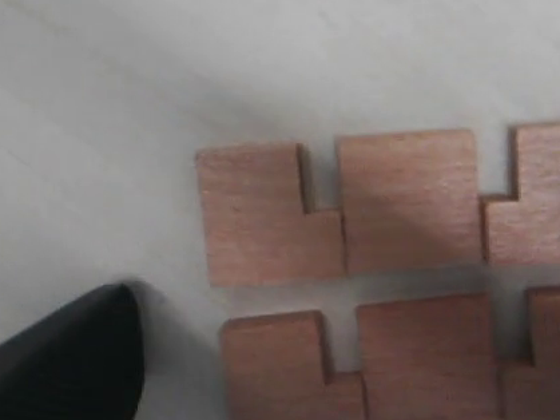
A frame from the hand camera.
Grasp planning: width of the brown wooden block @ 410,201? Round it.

1 inch

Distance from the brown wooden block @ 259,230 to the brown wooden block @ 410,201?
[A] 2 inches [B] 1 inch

B

